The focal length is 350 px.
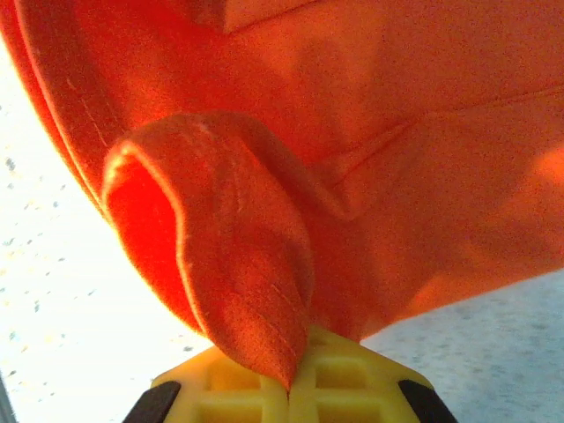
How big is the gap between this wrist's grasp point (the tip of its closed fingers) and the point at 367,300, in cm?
7.6

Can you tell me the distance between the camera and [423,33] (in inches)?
5.93

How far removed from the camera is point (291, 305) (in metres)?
0.073

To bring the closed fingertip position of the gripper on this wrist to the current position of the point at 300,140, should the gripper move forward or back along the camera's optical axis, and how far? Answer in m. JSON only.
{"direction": "forward", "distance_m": 0.057}

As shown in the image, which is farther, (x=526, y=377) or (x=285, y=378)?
(x=526, y=377)

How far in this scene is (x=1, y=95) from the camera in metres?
0.142

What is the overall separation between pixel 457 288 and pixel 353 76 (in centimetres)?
11.1

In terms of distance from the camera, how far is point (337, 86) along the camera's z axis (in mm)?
150

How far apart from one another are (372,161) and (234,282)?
0.106 m

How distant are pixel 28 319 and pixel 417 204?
0.180m

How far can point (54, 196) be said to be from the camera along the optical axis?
14.6 cm

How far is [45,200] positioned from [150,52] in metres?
0.077

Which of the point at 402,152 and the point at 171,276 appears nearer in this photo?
the point at 171,276

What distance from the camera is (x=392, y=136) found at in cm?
15.6

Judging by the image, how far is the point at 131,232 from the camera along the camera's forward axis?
0.209 feet

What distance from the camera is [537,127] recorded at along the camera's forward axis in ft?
0.522

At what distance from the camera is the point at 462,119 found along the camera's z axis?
0.519 ft

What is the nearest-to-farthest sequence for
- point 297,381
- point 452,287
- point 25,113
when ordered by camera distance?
point 297,381 < point 25,113 < point 452,287

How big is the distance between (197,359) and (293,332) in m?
0.021

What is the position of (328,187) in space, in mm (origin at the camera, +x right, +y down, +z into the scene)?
(20, -12, 152)

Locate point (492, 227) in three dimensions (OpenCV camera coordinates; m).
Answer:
(0.099, 0.006, 0.162)

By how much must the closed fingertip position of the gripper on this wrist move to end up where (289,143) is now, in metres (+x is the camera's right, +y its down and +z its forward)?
(0.001, -0.066, 0.056)

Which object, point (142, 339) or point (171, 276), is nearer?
point (171, 276)

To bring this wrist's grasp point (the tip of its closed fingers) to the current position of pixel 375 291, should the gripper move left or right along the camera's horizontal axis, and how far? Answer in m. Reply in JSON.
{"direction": "right", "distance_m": 0.041}

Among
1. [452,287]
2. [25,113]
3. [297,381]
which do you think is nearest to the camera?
[297,381]

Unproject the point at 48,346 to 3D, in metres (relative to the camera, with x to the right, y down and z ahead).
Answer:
(-0.103, 0.058, 0.149)

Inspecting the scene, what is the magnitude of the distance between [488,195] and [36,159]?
0.202 meters
